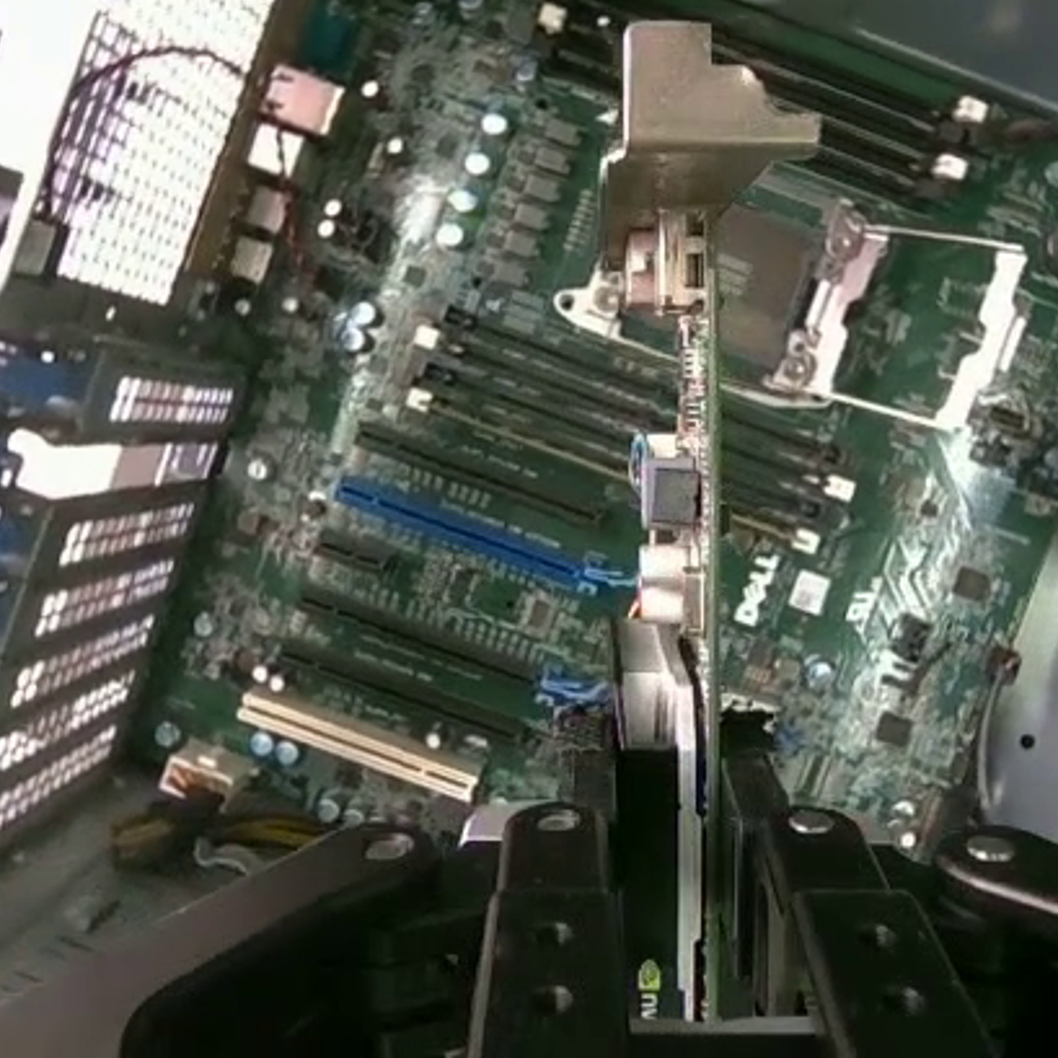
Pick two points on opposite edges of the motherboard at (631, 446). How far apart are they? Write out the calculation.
Actual size ≈ 30.2 cm
Edge pixels: (197, 310), (1036, 574)
Size in pixels = sqrt((1036 - 197)^2 + (574 - 310)^2) = 880 px
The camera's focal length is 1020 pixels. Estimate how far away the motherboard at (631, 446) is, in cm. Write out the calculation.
Depth = focal length * actual size / size in pixels = 1020 * 30.2 / 880 = 35.0 cm
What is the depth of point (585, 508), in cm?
35.4
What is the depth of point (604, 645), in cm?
35.9
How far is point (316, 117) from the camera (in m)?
0.326
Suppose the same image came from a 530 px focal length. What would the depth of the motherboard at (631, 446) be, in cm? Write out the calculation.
Depth = focal length * actual size / size in pixels = 530 * 30.2 / 880 = 18.2 cm
